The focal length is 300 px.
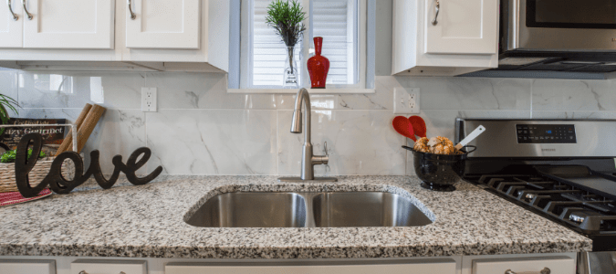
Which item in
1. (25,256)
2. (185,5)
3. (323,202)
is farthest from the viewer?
(323,202)

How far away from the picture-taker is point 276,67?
151 cm

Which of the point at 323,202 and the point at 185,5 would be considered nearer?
the point at 185,5

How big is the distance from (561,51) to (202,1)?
123 centimetres

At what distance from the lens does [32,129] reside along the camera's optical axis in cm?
128

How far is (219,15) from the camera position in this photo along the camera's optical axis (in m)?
1.18

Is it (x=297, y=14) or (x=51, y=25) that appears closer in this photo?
(x=51, y=25)

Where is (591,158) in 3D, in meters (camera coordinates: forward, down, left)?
(1.34, 0.09, -1.25)

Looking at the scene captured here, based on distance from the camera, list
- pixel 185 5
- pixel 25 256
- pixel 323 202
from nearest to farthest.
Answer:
pixel 25 256, pixel 185 5, pixel 323 202

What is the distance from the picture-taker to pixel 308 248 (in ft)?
2.22

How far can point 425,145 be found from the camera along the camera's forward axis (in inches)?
44.9

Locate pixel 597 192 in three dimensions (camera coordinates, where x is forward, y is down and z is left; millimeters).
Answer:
(1036, 188, -983)

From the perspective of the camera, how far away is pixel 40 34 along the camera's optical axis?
1.02 m

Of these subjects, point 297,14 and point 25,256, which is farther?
point 297,14

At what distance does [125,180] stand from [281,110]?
713 millimetres

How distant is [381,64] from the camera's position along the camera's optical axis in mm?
1367

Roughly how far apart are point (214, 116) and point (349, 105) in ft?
1.97

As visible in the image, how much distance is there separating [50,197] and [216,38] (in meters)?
0.78

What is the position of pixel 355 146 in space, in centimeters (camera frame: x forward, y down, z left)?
(137, 4, -21)

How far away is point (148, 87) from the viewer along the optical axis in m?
1.34

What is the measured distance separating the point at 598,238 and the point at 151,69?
158 cm

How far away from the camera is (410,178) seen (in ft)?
4.34

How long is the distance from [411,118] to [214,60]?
860mm
